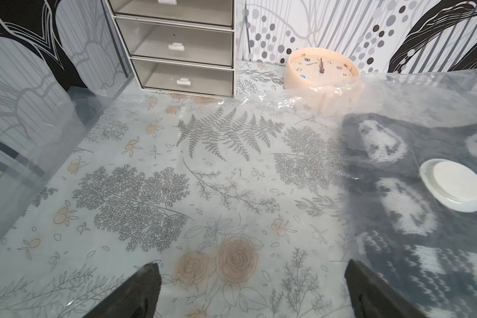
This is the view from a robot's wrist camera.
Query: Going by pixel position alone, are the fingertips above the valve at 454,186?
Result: no
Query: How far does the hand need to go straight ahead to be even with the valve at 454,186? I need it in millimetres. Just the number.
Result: 133
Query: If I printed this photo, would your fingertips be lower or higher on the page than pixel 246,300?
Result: higher
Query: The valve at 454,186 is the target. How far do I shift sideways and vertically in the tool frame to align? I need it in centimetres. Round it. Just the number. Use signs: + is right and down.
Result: [+25, +4]
